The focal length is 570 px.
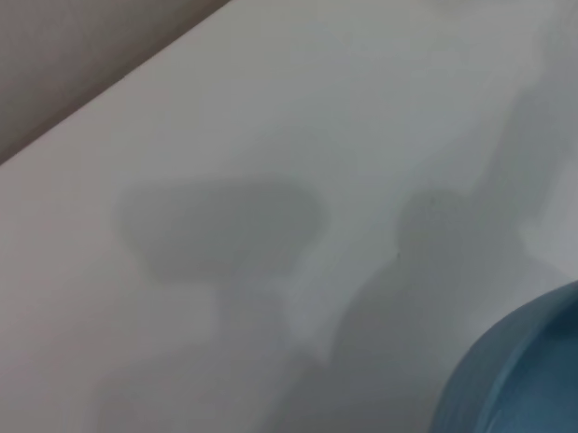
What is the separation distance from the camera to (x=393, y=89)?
1.054 feet

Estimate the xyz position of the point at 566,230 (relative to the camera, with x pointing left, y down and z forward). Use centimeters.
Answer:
(-14.0, 0.7, 29.2)

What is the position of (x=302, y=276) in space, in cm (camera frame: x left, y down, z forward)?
(-0.6, 3.0, 28.2)

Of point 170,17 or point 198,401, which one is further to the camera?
point 170,17

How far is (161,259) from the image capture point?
284mm

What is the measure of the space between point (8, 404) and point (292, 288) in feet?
0.458

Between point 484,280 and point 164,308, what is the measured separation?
157 millimetres

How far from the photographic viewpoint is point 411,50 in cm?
33.0

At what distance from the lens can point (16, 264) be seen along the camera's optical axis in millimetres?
283

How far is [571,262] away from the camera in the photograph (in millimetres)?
286

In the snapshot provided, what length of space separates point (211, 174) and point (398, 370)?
136 millimetres

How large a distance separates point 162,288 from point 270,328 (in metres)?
0.056

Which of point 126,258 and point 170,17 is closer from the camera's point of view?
point 126,258

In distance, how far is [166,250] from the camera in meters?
0.286

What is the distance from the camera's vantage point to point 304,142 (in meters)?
0.309

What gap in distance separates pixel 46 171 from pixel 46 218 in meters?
0.027

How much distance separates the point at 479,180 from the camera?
301 millimetres

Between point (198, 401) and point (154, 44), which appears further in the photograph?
point (154, 44)

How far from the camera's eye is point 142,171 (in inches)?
11.89

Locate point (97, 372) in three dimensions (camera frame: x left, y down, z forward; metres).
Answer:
(0.089, 0.073, 0.265)

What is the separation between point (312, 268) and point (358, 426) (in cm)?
7.6
